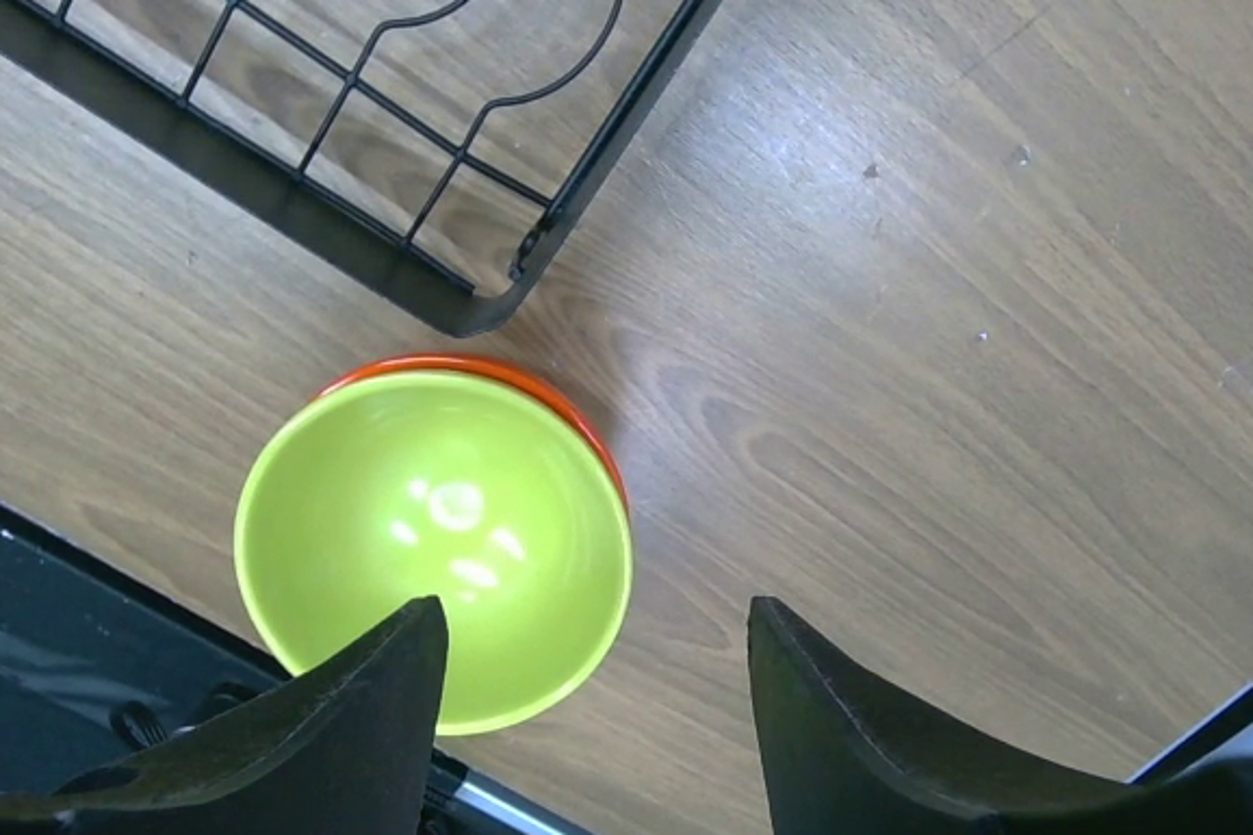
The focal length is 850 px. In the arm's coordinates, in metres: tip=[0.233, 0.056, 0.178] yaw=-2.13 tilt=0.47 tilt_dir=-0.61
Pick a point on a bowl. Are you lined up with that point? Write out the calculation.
Bowl: at (412, 486)
Where the gripper would land: (596, 449)
Offset right in the picture ≈ -0.060 m
Offset up in the picture ≈ -0.025 m
Picture right, in the arm's axes = (cos(yaw), sin(yaw)) = (cos(-2.13), sin(-2.13)) = (-0.531, -0.848)
Picture up, in the arm's axes = (-sin(yaw), cos(yaw)) = (0.848, -0.531)
Move = offset right · picture right + offset up · picture up = -0.060 · (-0.531, -0.848) + (-0.025) · (0.848, -0.531) = (0.011, 0.064) m
Target = tip + move = (0.233, 0.056) + (0.011, 0.064) = (0.244, 0.120) m
Length of the move = √(0.011² + 0.064²) = 0.065 m
Lined up (within 0.02 m)? 0.065 ≥ 0.02, so no
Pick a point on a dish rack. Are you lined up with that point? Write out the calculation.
Dish rack: at (378, 250)
Where the gripper would land: (596, 449)
Offset right in the picture ≈ -0.063 m
Offset up in the picture ≈ 0.049 m
Picture right, in the arm's axes = (cos(yaw), sin(yaw)) = (cos(-2.13), sin(-2.13)) = (-0.531, -0.848)
Picture up, in the arm's axes = (-sin(yaw), cos(yaw)) = (0.848, -0.531)
Move = offset right · picture right + offset up · picture up = -0.063 · (-0.531, -0.848) + 0.049 · (0.848, -0.531) = (0.075, 0.027) m
Target = tip + move = (0.233, 0.056) + (0.075, 0.027) = (0.308, 0.083) m
Length of the move = √(0.075² + 0.027²) = 0.080 m
Lined up (within 0.02 m)? 0.080 ≥ 0.02, so no
